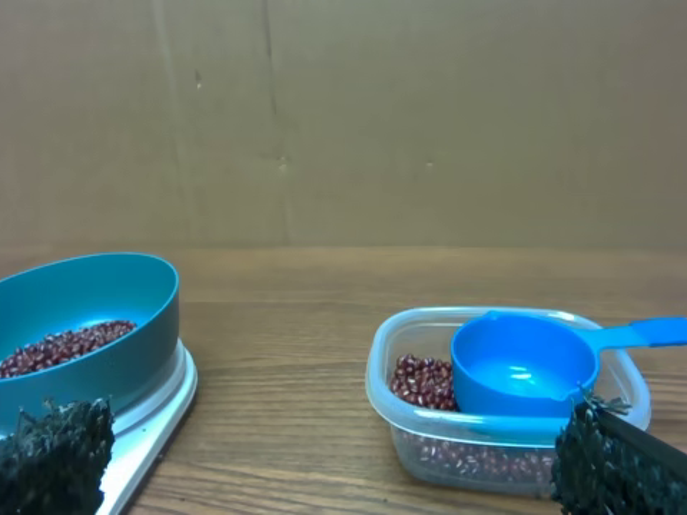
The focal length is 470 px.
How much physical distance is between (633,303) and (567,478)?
0.455 metres

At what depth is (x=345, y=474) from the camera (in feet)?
1.004

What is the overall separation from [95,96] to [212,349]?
0.409m

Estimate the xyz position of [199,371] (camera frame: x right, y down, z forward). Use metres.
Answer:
(-0.128, 0.101, 0.412)

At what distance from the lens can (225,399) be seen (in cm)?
37.7

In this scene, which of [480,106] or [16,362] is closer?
[16,362]

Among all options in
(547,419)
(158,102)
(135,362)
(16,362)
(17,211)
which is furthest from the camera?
(17,211)

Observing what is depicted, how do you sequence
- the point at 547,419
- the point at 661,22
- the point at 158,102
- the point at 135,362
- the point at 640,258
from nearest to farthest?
the point at 547,419 → the point at 135,362 → the point at 661,22 → the point at 640,258 → the point at 158,102

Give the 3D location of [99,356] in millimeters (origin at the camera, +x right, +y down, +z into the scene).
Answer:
(-145, 59, 273)

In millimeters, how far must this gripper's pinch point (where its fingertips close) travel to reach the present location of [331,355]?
333

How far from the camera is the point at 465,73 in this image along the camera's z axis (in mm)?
541

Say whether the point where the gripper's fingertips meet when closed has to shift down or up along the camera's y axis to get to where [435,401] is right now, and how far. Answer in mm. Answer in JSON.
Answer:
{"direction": "down", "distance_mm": 62}

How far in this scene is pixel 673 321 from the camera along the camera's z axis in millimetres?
297

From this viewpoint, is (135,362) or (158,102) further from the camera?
(158,102)

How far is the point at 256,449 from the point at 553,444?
196 millimetres

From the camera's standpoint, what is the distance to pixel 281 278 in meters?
0.572

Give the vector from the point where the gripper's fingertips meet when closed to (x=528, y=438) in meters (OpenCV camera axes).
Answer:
(0.098, 0.060, 0.148)

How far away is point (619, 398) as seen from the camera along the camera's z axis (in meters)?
0.272

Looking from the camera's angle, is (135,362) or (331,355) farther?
(331,355)

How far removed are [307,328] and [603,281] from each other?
0.336 metres

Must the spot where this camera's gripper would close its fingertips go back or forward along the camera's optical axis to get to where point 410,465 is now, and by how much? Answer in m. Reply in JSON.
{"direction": "forward", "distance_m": 0.194}

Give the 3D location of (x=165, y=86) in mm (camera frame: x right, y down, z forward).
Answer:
(-232, -222, 597)

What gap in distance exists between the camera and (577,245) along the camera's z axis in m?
0.602

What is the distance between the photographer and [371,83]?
1.838ft

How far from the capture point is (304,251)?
64.2cm

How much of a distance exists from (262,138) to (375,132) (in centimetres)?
14.8

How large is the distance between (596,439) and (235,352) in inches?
15.16
